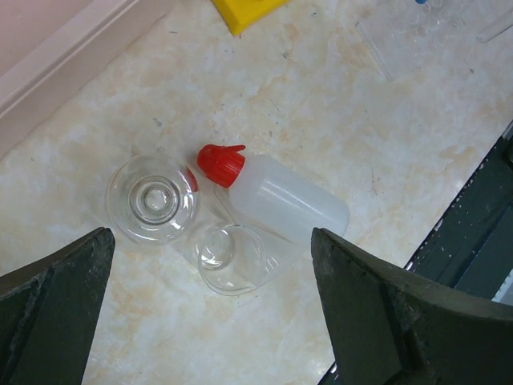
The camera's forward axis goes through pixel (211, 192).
**What move, in cm along the camera axes (x right, y up, z backward), would bring the gripper's fingertips exactly to the white squeeze bottle?**
5.7, 1.5, -16.1

